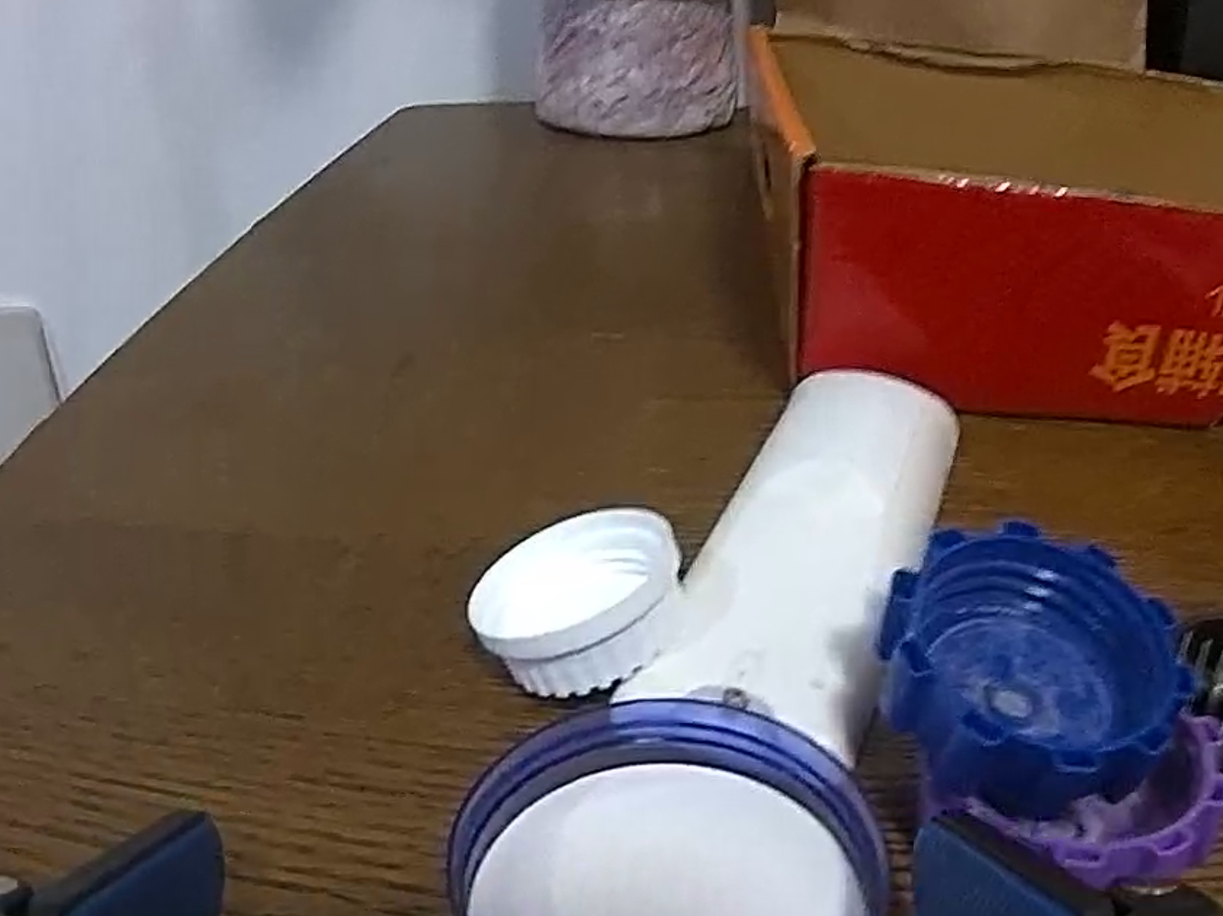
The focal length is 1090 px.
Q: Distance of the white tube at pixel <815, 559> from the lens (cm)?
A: 21.6 centimetres.
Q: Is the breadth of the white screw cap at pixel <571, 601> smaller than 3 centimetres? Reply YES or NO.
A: NO.
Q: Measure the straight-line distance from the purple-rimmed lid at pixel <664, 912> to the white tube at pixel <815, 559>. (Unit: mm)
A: 85 millimetres.
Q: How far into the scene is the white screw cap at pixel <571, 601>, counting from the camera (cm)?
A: 20.0 centimetres.
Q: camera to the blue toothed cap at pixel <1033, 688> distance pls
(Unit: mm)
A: 160 millimetres.
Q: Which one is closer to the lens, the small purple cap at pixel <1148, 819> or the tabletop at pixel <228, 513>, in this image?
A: The small purple cap.
